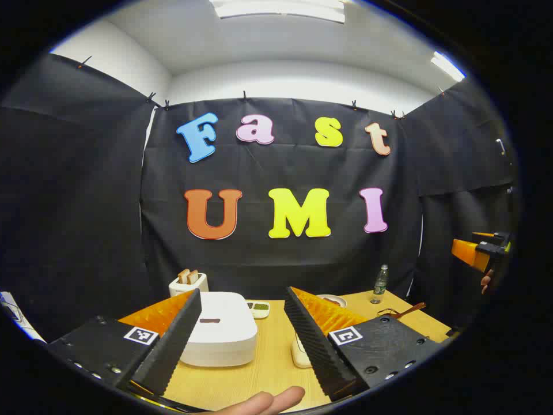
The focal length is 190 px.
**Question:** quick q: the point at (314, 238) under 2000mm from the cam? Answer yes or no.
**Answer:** Yes

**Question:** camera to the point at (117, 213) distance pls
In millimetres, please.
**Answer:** About 627mm

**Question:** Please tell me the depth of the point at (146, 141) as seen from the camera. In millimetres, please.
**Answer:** About 825mm

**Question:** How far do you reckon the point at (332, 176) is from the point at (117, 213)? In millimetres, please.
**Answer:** About 1114mm

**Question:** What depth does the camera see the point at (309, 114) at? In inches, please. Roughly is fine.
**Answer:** About 38in

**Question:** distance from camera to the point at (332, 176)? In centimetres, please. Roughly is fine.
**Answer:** About 95cm

